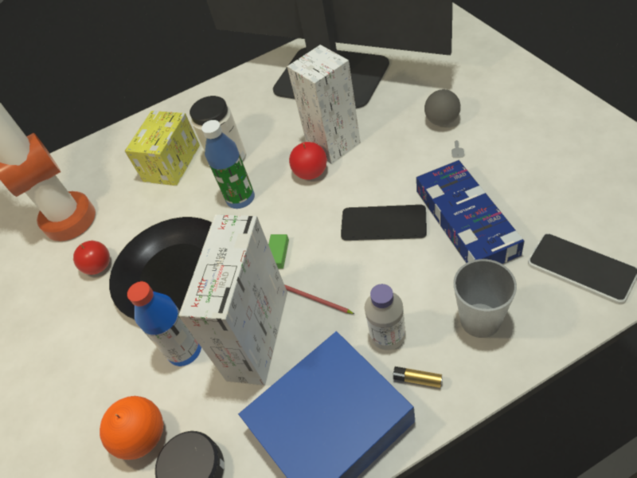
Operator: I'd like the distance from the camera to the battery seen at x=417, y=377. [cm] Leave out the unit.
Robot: 76.3
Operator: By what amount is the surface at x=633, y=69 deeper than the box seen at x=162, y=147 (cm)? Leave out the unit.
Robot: 139.5
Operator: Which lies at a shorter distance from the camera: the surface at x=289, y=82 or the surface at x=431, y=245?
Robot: surface at x=431, y=245
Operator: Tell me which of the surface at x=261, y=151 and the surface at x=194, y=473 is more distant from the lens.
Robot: surface at x=261, y=151
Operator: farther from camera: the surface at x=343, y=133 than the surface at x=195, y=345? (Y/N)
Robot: Y.
